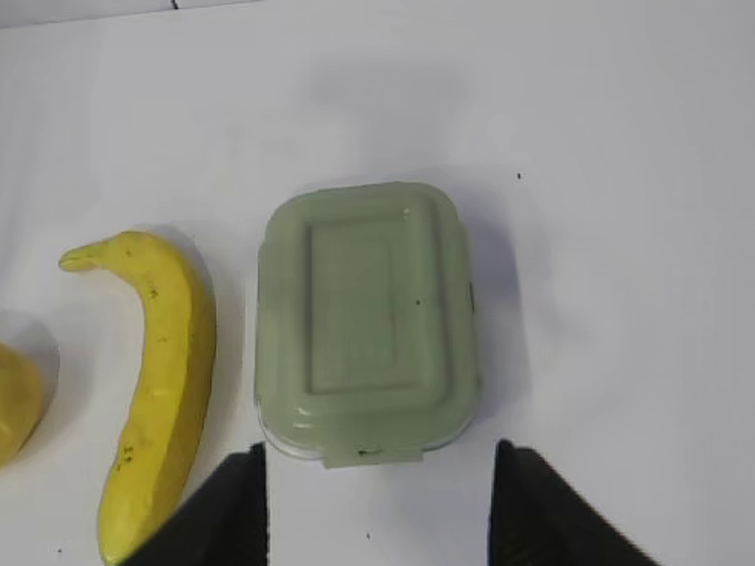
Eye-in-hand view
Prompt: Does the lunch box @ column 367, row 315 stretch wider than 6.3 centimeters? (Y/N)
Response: Y

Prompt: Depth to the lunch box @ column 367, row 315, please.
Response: approximately 35.9 centimeters

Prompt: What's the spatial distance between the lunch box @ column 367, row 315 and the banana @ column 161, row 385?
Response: approximately 11.1 centimeters

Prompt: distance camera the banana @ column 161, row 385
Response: approximately 38.0 centimeters

